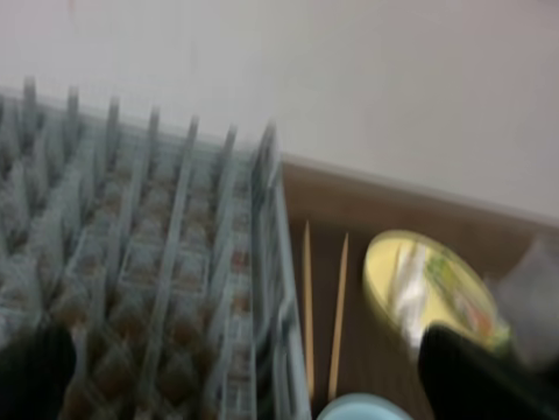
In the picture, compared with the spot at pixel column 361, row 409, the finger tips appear higher.
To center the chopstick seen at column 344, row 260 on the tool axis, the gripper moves 14.0 centimeters to the right and 21.8 centimeters down.
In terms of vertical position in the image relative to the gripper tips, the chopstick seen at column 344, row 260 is further up.
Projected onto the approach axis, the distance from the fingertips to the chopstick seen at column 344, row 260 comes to 36.6 centimeters.
